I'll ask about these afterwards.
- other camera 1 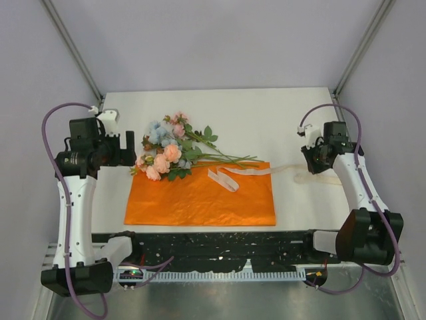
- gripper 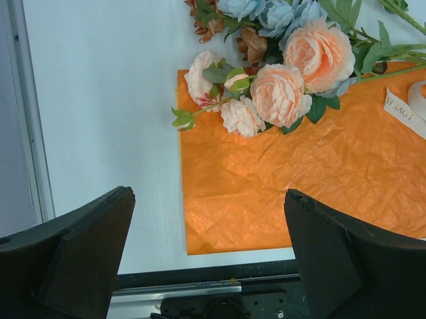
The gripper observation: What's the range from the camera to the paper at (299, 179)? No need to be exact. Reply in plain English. The paper at (299, 179) sits about 396mm away.
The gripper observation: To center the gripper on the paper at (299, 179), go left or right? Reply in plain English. Right, I think.
